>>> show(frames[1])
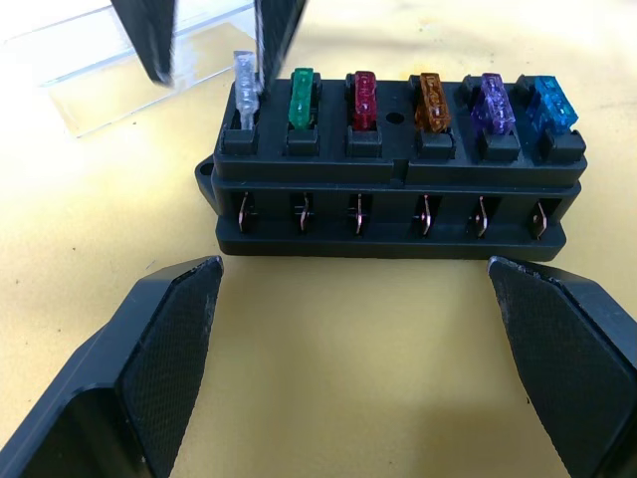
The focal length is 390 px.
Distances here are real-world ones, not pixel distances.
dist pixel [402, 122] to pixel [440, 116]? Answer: Roughly 1.0 cm.
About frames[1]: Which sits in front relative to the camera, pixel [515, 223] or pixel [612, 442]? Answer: Pixel [612, 442].
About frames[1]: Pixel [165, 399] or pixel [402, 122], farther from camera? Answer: Pixel [402, 122].
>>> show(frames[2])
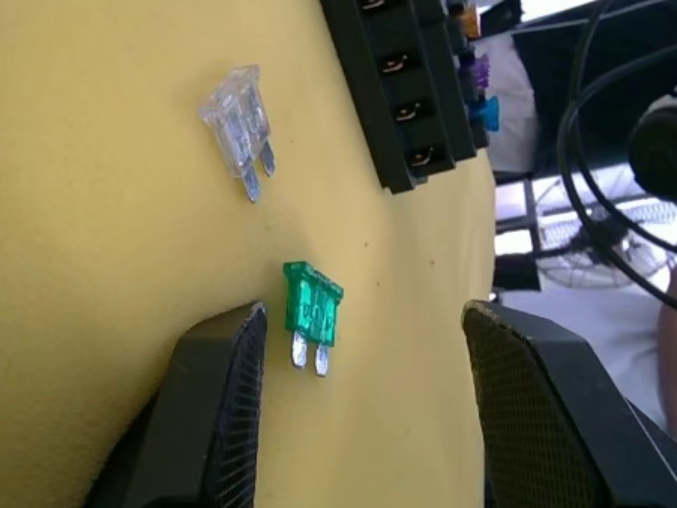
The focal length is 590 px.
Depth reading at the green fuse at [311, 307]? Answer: Roughly 11.8 cm.
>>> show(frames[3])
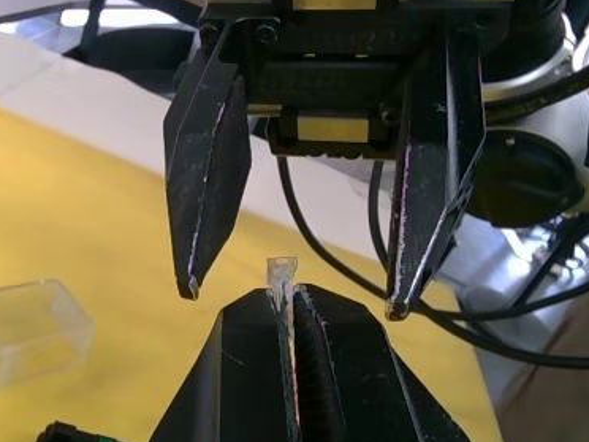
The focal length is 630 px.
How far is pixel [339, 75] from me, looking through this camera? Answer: Roughly 16.1 cm.
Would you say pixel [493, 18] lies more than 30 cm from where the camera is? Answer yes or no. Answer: No.
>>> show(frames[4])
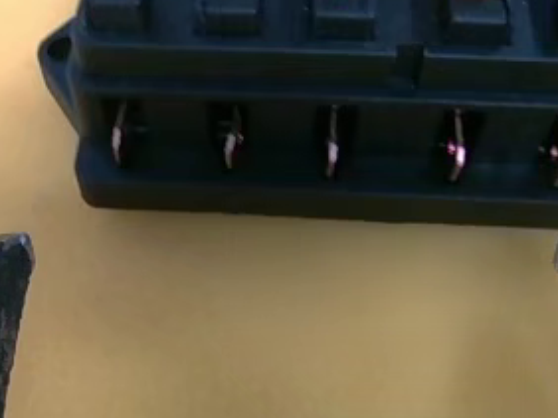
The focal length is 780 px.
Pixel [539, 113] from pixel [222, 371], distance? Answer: Roughly 5.9 cm.
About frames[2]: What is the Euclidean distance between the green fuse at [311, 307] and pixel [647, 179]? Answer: Roughly 34.3 cm.
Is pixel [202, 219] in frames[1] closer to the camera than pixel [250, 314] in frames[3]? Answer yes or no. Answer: No.
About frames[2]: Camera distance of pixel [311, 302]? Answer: Roughly 11.8 cm.
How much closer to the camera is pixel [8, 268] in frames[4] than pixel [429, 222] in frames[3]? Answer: 2.6 cm.
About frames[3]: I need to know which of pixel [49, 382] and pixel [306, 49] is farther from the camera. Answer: Pixel [49, 382].
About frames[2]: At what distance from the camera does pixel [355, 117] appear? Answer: Roughly 19.7 cm.
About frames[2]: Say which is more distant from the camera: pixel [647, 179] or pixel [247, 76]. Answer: Pixel [647, 179].
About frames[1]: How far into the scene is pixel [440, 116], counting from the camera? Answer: Roughly 9.6 cm.
